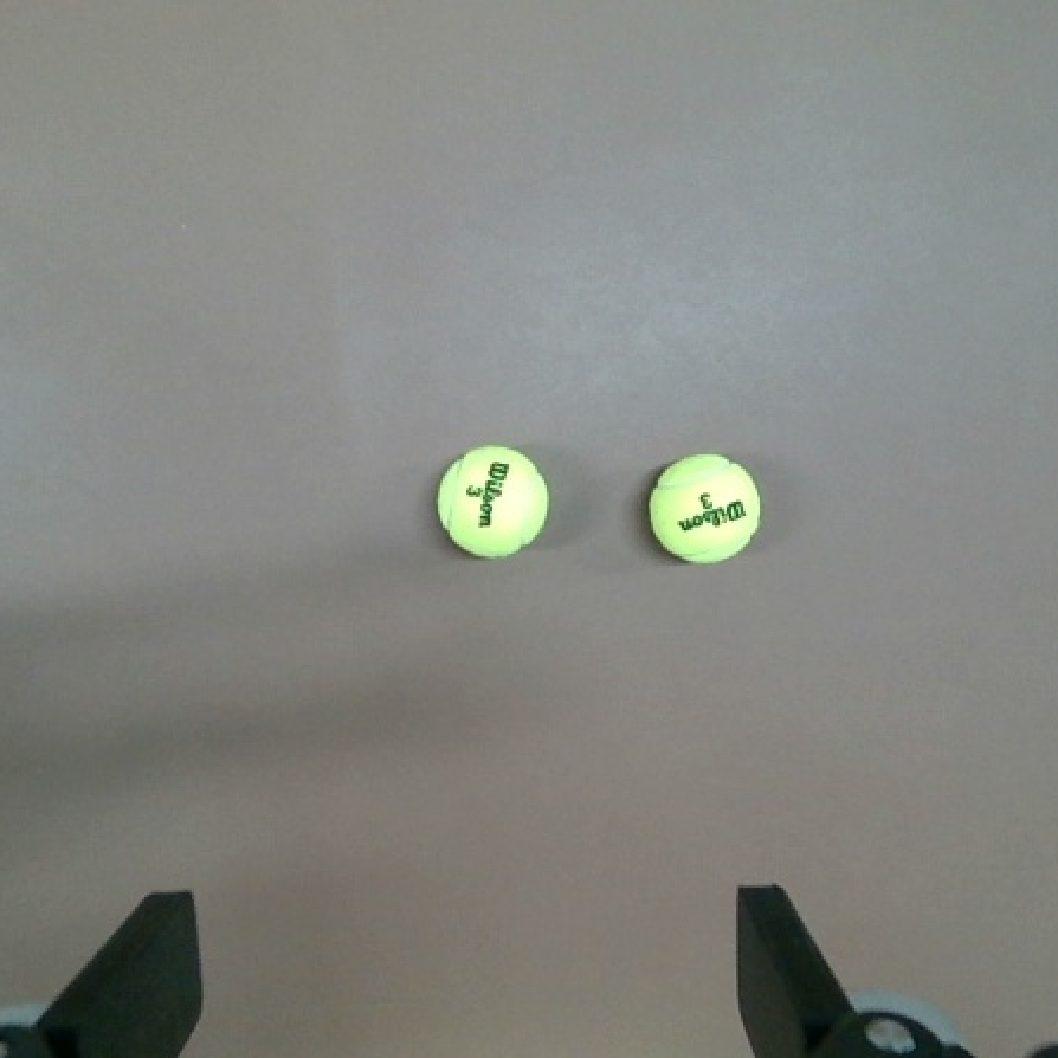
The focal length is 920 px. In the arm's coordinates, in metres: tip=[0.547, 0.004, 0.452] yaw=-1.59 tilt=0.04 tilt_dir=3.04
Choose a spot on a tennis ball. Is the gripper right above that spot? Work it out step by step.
Tennis ball: at (493, 495)
Where the gripper would land: (507, 558)
Gap right in the picture ≈ -0.007 m
Gap up in the picture ≈ 0.046 m
Picture right, in the arm's axes = (cos(yaw), sin(yaw)) = (cos(-1.59), sin(-1.59)) = (-0.019, -1.000)
Picture up, in the arm's axes = (-sin(yaw), cos(yaw)) = (1.000, -0.019)
Move = gap right × picture right + gap up × picture up = -0.007 × (-0.019, -1.000) + 0.046 × (1.000, -0.019) = (0.046, 0.006) m
Goal = tip + move = (0.547, 0.004) + (0.046, 0.006) = (0.593, 0.010) m
Length of the move = √(0.046² + 0.006²) = 0.046 m
Lined up (within 0.02 m)? 0.046 ≥ 0.02, so no
